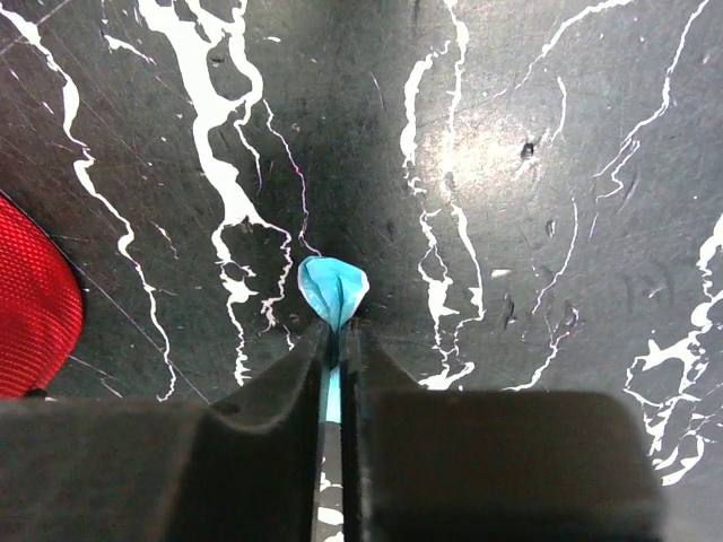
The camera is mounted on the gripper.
Of the pair the spot at pixel [209, 392] and the spot at pixel [9, 305], the one farther out is the spot at pixel [209, 392].
The spot at pixel [156, 453] appears at a camera distance of 3.1 centimeters.
Seen from the camera, the spot at pixel [521, 157] lies at a depth of 12.1 centimeters.
Looking at the spot at pixel [436, 346] and the spot at pixel [214, 216], the one further back is the spot at pixel [436, 346].
Along the camera's viewing axis, the spot at pixel [154, 281] is 14.3 centimeters out.
The segment joining the spot at pixel [214, 216] and the spot at pixel [154, 281] has a length of 3.3 centimeters.
